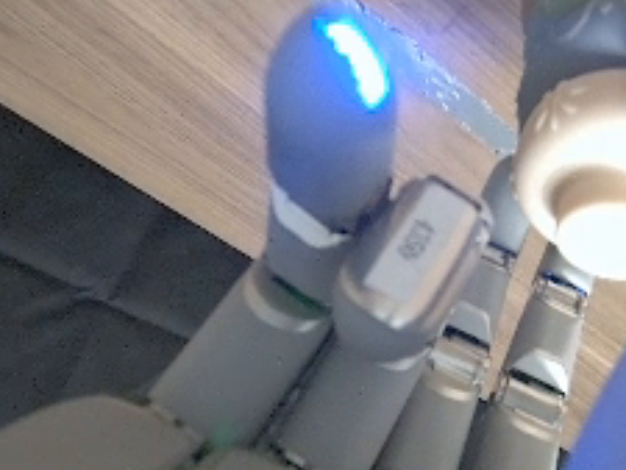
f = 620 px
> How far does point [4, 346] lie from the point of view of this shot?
0.441 m
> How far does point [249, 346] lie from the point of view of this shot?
0.095 m
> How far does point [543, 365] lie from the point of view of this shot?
0.130 m
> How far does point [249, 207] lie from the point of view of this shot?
0.433 m
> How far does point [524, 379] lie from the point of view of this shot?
0.129 m
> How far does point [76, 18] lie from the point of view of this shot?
0.353 m
